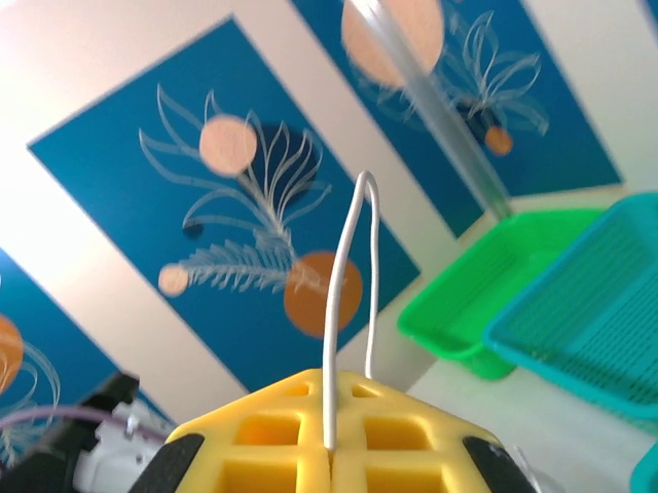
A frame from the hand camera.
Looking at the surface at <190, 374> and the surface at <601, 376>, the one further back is the surface at <190, 374>.
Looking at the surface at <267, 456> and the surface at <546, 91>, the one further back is the surface at <546, 91>.
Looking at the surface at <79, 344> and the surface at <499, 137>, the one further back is the surface at <499, 137>.
